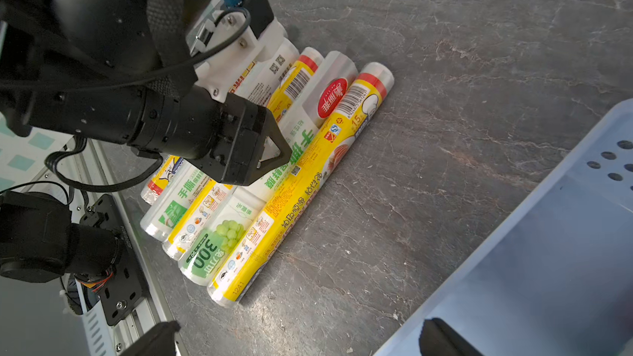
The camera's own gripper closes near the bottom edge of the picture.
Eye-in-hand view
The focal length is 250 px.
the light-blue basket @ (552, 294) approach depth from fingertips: 3.7 inches
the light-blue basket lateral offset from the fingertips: right: 8.4 inches
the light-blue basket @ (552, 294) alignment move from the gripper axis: right: 8.4 inches; down: 2.8 inches
